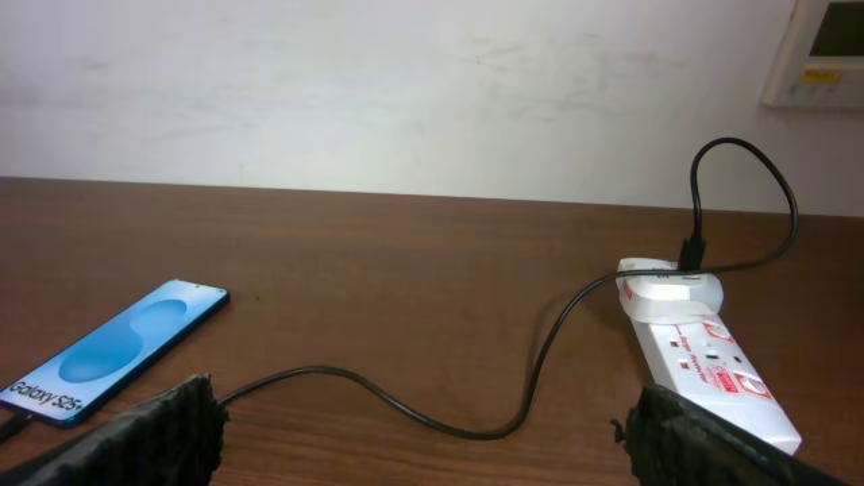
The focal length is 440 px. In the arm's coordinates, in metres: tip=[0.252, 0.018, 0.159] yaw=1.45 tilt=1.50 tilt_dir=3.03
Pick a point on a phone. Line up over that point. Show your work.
Phone: at (64, 390)
Where the gripper would land: below the image
Gap right in the image ≈ -0.260 m
Gap up in the image ≈ 0.148 m
Image right, in the arm's axes = (cos(yaw), sin(yaw)) = (cos(1.45), sin(1.45)) = (0.121, 0.993)
Image up, in the arm's axes = (-sin(yaw), cos(yaw)) = (-0.993, 0.121)
Move = gap right × image right + gap up × image up = -0.260 × (0.121, 0.993) + 0.148 × (-0.993, 0.121) = (-0.178, -0.240) m
New position = tip + move = (0.252, 0.018) + (-0.178, -0.240) = (0.074, -0.222) m
Length of the move = √((-0.178)² + (-0.240)²) = 0.299 m
Lined up already (within 0.02 m)? 0.299 ≥ 0.02, so no
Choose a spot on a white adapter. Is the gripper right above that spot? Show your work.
White adapter: at (699, 365)
Where the gripper would land: below the image
Gap right in the image ≈ 0.185 m
Gap up in the image ≈ 0.159 m
Image right, in the arm's axes = (cos(yaw), sin(yaw)) = (cos(1.45), sin(1.45)) = (0.121, 0.993)
Image up, in the arm's axes = (-sin(yaw), cos(yaw)) = (-0.993, 0.121)
Move = gap right × image right + gap up × image up = 0.185 × (0.121, 0.993) + 0.159 × (-0.993, 0.121) = (-0.136, 0.203) m
New position = tip + move = (0.252, 0.018) + (-0.136, 0.203) = (0.116, 0.221) m
Length of the move = √((-0.136)² + 0.203²) = 0.244 m
Lined up (within 0.02 m)? 0.244 ≥ 0.02, so no
